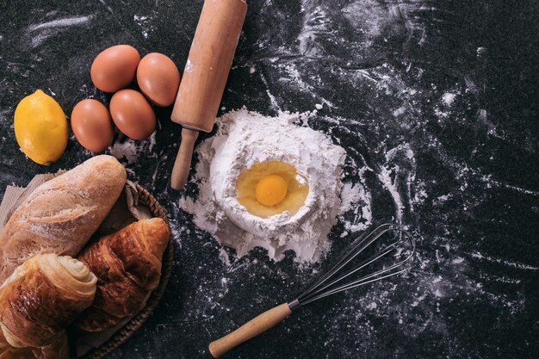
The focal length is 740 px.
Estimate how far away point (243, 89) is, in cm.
84.0
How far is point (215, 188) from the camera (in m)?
0.822
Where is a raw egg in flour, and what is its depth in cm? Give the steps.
Position in the image: (271, 188)
Edge pixels: (236, 188), (308, 189)
Size in pixels = sqrt((308 - 236)^2 + (189 - 188)^2) = 72 px
Actual size: about 8.0 cm
Depth = focal length * actual size / size in pixels = 740 * 8.0 / 72 = 82.2 cm
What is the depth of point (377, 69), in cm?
84.2
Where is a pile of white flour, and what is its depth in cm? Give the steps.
Position in the image: (259, 147)
Edge pixels: (197, 151), (335, 218)
Size in pixels = sqrt((335 - 197)^2 + (218 - 151)^2) = 153 px
Actual size: about 17.1 cm
Depth = focal length * actual size / size in pixels = 740 * 17.1 / 153 = 82.7 cm
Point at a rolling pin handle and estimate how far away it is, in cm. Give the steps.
Position in the image: (183, 159)
Edge pixels: (176, 189), (190, 130)
Size in pixels = sqrt((190 - 176)^2 + (189 - 130)^2) = 61 px
Actual size: about 6.6 cm
Depth = focal length * actual size / size in pixels = 740 * 6.6 / 61 = 80.1 cm
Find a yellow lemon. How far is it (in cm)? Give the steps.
Position in the image: (40, 127)
Edge pixels: (34, 93), (48, 164)
Size in pixels = sqrt((48 - 34)^2 + (164 - 93)^2) = 72 px
Actual size: about 7.8 cm
Depth = focal length * actual size / size in pixels = 740 * 7.8 / 72 = 80.2 cm
